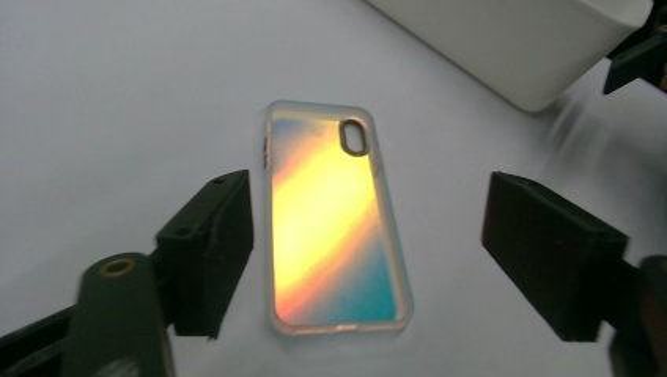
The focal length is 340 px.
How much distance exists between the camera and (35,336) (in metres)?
0.06

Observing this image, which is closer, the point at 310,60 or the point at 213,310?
the point at 213,310

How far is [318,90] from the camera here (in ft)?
0.85

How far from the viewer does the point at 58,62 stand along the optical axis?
21.2 centimetres

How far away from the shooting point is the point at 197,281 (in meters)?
0.07

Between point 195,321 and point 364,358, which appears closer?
point 195,321

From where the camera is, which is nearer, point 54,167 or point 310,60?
point 54,167

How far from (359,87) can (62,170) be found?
7.93 inches

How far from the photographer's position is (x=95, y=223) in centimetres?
16.5

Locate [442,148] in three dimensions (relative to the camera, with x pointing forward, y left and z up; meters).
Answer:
(0.258, -0.082, 0.031)

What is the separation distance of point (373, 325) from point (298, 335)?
0.04m

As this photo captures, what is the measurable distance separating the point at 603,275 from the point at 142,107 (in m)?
0.23

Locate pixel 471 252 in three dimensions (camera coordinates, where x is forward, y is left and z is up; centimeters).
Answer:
(21.3, -8.6, -4.0)

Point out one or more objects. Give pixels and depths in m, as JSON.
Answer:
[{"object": "phone case", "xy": [331, 219], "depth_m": 0.200}]

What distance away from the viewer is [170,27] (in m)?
0.26

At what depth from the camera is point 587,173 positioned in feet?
0.94

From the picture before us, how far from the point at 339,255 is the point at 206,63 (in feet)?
0.55

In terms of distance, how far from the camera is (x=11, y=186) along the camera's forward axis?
0.540ft
